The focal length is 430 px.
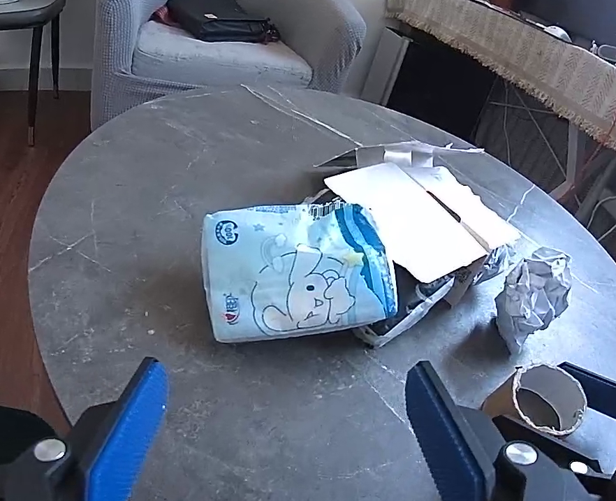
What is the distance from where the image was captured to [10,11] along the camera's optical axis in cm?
83.6

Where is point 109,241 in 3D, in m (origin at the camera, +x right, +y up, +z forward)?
(-0.098, 0.005, 0.197)

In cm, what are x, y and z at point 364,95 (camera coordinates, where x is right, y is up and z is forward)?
(24.4, 65.2, 171.9)

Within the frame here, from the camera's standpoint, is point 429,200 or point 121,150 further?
point 121,150

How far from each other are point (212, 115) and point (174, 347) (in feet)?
0.751

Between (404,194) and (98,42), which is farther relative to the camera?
(98,42)

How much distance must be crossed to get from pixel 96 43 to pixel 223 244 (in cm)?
97.4

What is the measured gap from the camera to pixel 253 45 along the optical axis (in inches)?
44.30

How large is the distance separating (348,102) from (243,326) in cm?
35.4

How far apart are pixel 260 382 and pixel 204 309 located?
1.68 inches

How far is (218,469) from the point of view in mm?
130

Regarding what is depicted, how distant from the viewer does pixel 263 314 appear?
0.542ft

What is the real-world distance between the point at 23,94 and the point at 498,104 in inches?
76.16

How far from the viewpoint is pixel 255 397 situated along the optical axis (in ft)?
0.517

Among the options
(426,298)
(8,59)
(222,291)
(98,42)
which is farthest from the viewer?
(8,59)

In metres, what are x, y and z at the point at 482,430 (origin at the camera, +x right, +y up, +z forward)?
(0.040, -0.040, 0.085)

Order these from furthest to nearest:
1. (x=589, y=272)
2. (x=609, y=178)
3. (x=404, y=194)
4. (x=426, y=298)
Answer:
1. (x=609, y=178)
2. (x=589, y=272)
3. (x=404, y=194)
4. (x=426, y=298)

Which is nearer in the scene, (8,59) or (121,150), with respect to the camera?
(121,150)

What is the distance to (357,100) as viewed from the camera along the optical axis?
46.4 centimetres

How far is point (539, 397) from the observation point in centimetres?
19.5

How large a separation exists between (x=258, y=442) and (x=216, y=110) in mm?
281

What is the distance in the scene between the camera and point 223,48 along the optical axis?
1027 mm

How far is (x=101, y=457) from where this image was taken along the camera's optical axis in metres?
0.068
